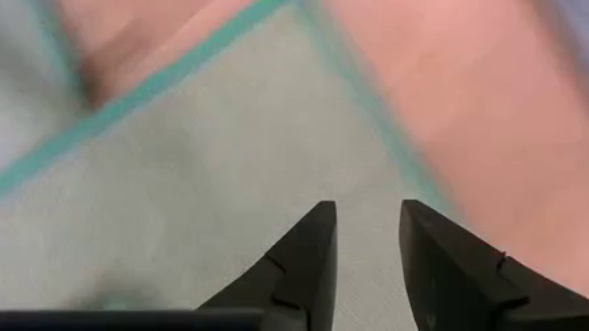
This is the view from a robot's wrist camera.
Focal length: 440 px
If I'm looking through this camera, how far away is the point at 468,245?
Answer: 3.0 inches
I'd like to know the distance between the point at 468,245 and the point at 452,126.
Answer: 3.8 inches
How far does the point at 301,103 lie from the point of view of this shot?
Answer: 6.4 inches
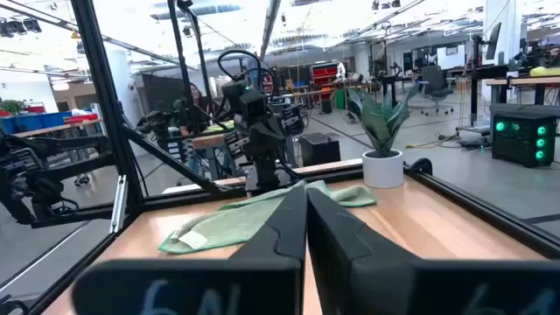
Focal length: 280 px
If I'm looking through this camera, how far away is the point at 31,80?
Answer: 153.1 inches
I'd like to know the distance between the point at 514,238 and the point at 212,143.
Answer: 58.3 inches
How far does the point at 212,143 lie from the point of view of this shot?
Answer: 66.0 inches
